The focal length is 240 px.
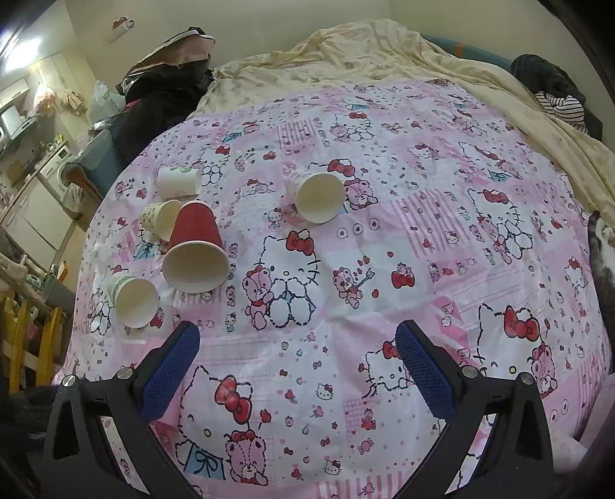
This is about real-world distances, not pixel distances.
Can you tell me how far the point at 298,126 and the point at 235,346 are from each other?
1.544ft

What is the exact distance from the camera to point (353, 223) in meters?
0.31

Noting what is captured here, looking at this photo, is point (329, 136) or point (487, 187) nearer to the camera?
point (487, 187)

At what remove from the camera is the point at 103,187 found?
44.4 centimetres

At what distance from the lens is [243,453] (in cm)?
16.4

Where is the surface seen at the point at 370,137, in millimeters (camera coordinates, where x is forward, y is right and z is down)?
(410, 142, -231)

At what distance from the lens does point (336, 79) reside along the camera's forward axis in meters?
0.74

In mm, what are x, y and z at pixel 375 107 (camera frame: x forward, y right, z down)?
(489, 196, -371)

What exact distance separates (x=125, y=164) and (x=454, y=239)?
0.79m

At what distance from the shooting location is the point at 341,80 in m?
0.72

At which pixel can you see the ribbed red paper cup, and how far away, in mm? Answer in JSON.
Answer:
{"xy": [194, 246], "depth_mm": 249}

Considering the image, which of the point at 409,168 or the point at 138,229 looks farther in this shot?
the point at 138,229

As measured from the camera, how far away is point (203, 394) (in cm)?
21.2

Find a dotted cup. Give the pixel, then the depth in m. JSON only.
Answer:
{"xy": [159, 219], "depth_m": 0.324}

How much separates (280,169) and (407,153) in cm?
23.4

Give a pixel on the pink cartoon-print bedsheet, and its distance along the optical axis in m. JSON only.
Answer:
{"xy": [384, 269], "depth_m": 0.261}

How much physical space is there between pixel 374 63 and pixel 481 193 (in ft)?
3.11

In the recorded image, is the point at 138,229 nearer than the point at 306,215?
No

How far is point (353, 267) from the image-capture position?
10.77 inches

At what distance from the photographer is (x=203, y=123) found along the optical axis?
25.33 inches
